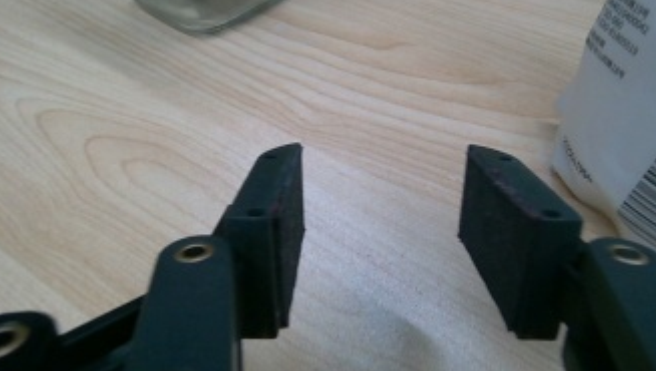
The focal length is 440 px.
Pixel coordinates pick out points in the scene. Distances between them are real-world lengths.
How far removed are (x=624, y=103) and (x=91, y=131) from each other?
18.6 centimetres

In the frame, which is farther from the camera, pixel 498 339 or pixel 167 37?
pixel 167 37

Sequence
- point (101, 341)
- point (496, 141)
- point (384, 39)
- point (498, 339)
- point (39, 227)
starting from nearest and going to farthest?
point (101, 341) < point (498, 339) < point (39, 227) < point (496, 141) < point (384, 39)

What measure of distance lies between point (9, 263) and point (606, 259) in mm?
161

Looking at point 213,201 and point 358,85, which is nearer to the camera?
point 213,201

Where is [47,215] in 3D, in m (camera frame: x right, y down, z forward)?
(-0.095, 0.010, 0.152)

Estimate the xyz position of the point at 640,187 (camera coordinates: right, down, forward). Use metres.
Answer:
(0.088, 0.001, 0.118)

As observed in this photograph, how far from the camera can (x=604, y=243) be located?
0.069 metres

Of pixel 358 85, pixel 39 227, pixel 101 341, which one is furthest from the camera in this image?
pixel 358 85

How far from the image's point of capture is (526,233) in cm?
7.3

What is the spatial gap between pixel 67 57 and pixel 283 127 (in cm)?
11.6

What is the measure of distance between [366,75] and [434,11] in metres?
0.071

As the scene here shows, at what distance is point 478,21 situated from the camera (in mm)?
228

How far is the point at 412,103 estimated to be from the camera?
18.6 cm

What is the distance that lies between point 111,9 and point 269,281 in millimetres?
223

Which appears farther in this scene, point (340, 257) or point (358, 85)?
point (358, 85)

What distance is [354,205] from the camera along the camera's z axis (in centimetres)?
15.2

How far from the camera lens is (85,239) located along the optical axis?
14.6cm

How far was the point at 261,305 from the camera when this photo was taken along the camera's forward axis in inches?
3.06

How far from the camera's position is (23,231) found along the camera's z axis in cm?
14.8

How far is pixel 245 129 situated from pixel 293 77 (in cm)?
3.8

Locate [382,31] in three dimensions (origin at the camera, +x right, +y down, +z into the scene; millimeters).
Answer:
(28, -80, 222)

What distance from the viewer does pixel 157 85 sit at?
0.194 meters
